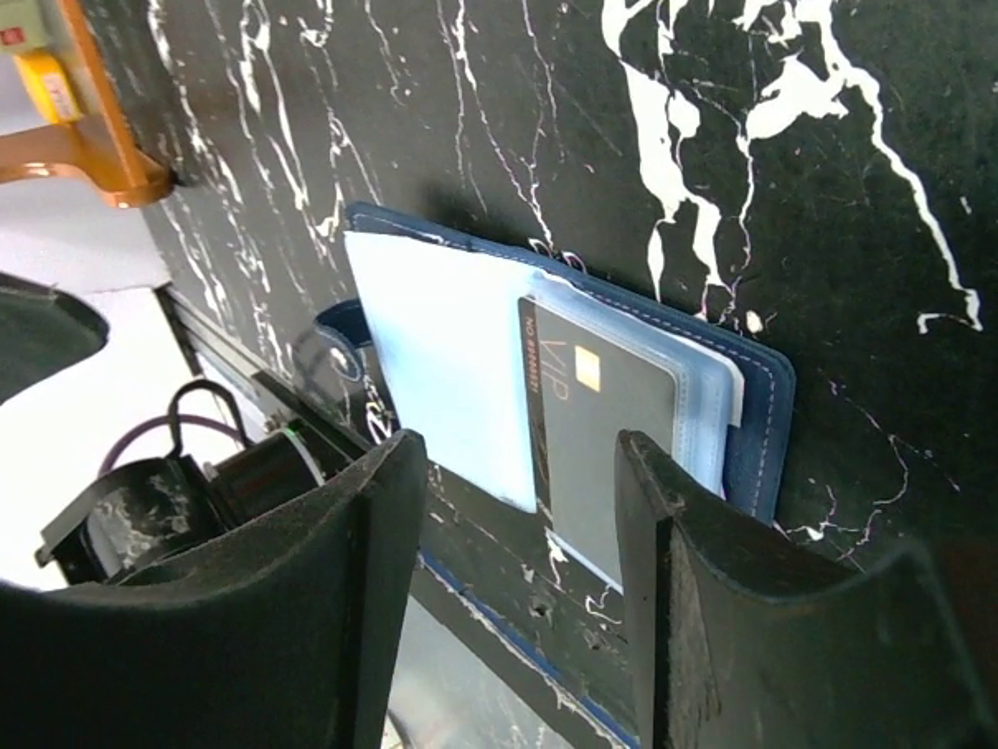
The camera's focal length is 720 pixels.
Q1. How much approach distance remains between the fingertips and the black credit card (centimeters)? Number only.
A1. 2.6

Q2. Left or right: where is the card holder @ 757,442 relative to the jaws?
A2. right

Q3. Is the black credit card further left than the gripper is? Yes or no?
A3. no

